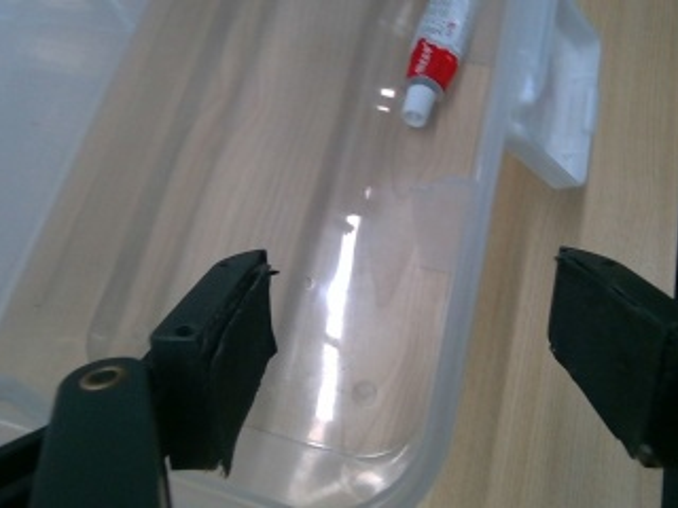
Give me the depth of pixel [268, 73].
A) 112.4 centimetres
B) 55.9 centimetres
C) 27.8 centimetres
C) 27.8 centimetres
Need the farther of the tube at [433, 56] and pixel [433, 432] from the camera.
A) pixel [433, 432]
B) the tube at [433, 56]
B) the tube at [433, 56]
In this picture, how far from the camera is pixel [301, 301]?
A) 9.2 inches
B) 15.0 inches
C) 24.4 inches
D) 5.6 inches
A) 9.2 inches
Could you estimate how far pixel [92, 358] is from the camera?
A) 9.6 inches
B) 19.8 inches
A) 9.6 inches
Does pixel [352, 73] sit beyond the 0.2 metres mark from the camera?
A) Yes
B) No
A) Yes
